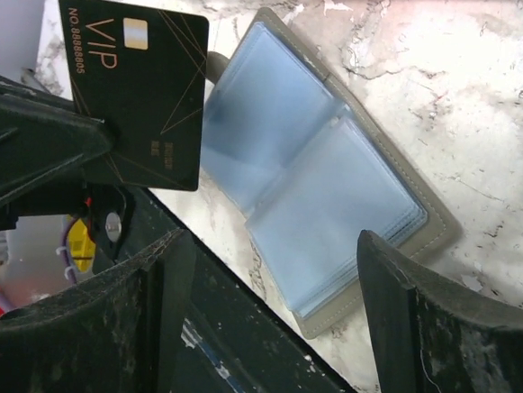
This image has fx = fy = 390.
How wide is the glossy black card at [135, 45], for grasping purposes (m)?
=> Roughly 0.053 m.
